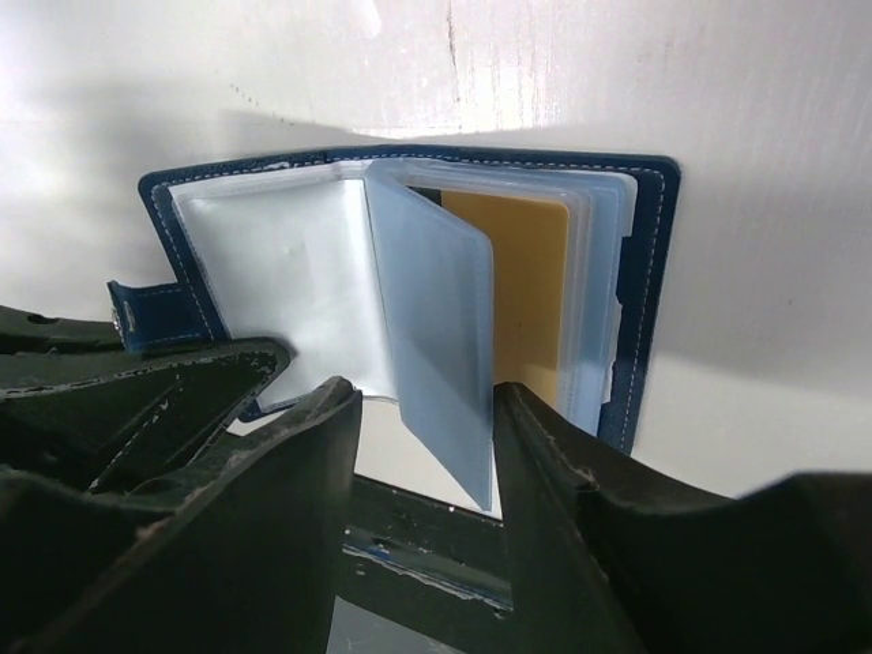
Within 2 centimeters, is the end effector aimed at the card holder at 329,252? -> Nope.
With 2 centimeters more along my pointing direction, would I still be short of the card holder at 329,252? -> Yep.
